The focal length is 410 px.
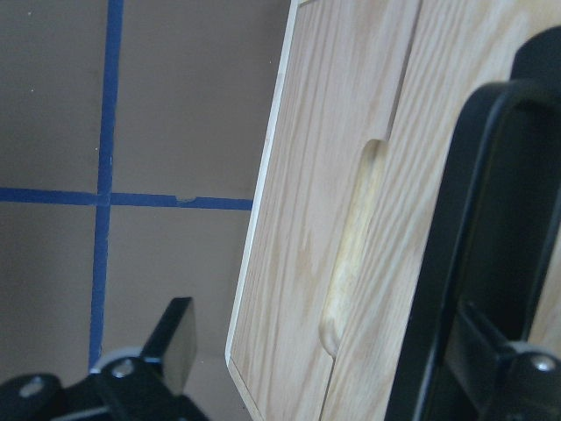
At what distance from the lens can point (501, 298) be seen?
136 millimetres

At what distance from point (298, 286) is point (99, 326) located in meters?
0.179

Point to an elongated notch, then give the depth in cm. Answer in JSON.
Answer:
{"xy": [351, 263], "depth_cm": 22.6}

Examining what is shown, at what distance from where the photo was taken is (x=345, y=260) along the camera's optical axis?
22.9 centimetres

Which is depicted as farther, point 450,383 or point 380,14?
point 380,14

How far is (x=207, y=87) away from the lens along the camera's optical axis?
321mm

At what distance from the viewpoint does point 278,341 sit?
0.954 feet

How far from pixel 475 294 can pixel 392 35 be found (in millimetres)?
141

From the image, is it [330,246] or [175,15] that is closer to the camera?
[330,246]

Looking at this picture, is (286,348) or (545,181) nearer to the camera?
(545,181)

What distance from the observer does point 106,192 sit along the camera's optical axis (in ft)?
1.021

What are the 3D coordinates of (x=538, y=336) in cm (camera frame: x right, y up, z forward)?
(8.6, -4.3, 13.9)

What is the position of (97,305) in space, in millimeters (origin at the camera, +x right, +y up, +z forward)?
(-153, -78, 330)

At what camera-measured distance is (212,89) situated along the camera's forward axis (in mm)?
324

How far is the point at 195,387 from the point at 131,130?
9.53 inches

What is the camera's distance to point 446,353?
0.447 feet

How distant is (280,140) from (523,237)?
0.218m

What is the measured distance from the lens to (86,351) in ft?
1.103
